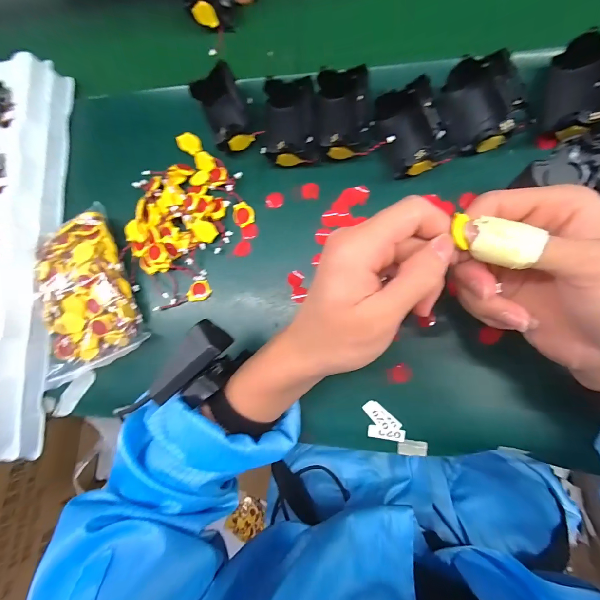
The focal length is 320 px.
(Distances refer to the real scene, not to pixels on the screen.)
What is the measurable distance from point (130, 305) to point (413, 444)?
0.30 metres

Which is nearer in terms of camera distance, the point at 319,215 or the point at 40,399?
the point at 319,215

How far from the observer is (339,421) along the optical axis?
28.6 cm

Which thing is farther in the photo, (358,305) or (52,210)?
(52,210)

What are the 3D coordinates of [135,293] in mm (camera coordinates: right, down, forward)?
(-172, -7, 334)

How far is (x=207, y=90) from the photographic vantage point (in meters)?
0.31

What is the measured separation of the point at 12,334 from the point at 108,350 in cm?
9.5

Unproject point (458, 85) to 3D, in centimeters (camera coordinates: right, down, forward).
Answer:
(13.9, -18.8, 27.9)

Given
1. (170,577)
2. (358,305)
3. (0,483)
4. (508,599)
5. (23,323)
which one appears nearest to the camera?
(358,305)

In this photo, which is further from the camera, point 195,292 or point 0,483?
point 0,483

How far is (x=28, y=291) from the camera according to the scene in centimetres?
33.1

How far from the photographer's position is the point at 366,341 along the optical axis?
0.580ft

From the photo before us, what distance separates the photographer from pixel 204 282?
32.4 centimetres

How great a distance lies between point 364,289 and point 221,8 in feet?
1.20

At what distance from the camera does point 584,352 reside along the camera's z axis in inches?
7.32

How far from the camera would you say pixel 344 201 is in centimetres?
30.8

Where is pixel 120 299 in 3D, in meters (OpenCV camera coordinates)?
(-0.180, 0.000, 0.319)

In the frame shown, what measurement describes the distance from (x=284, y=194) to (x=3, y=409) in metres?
0.35

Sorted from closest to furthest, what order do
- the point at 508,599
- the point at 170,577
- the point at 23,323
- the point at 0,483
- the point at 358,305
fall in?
the point at 358,305, the point at 170,577, the point at 508,599, the point at 23,323, the point at 0,483

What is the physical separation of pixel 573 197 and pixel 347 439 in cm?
23.7

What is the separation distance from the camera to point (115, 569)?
21.7 cm

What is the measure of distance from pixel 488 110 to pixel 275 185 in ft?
0.65

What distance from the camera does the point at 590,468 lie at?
0.784 ft
